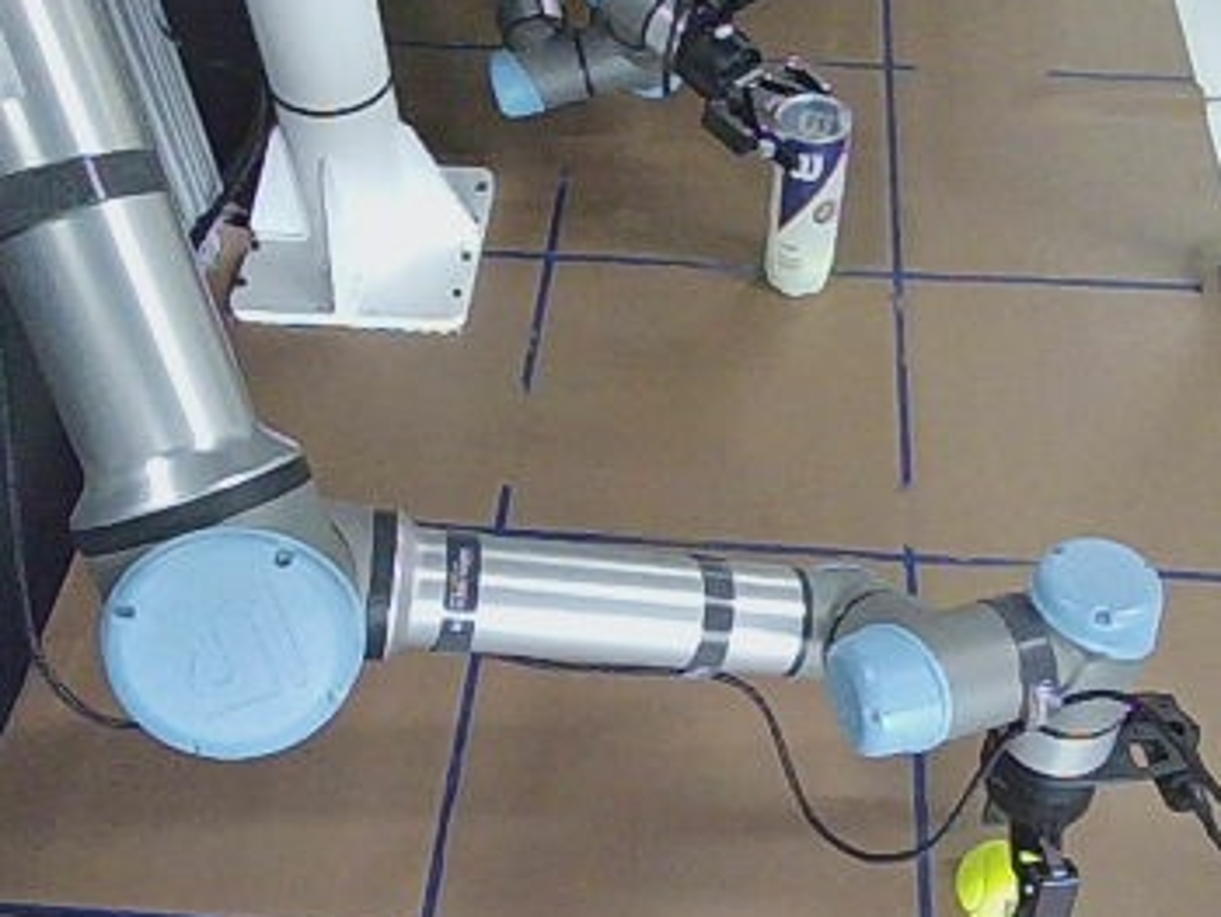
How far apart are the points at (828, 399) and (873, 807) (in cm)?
46.2
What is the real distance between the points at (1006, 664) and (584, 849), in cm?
45.2
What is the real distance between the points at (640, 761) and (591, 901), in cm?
13.0
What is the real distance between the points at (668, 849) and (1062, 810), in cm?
33.9
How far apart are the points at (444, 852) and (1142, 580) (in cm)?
60.1
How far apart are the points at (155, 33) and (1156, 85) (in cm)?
120.8
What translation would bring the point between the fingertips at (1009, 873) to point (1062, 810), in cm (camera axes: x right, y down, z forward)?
0.3, -7.0, -12.1
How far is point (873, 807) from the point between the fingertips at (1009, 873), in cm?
14.0
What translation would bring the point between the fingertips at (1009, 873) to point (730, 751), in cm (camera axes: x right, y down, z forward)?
-20.6, -7.5, 13.4
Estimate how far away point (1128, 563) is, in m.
0.756
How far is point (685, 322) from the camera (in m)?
1.420
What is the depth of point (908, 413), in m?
1.342
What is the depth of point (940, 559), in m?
1.236
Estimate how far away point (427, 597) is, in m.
0.774
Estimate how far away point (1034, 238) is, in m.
1.501
